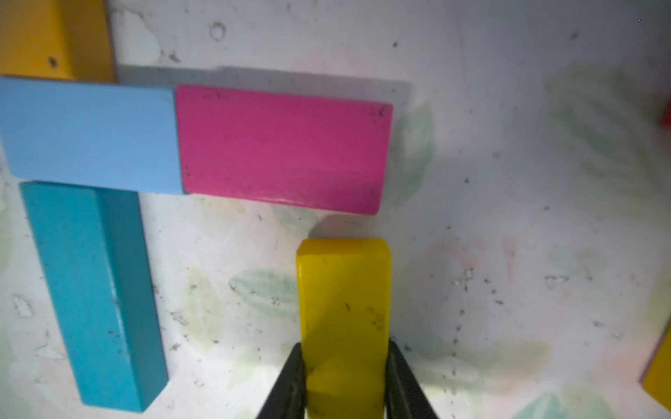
Work out how far pixel (x=80, y=158) is from the camera's viewpoint. 7 cm
How far would I have to move to get from pixel (x=80, y=158) to pixel (x=191, y=184) in a straight line? 4 cm
distance camera pixel (x=191, y=184) 7 cm
What distance separates pixel (x=349, y=185) from the camera? 7 cm
What's the depth of pixel (x=260, y=190) in this frame? 7 cm
please estimate depth for pixel (x=396, y=242) 8 cm
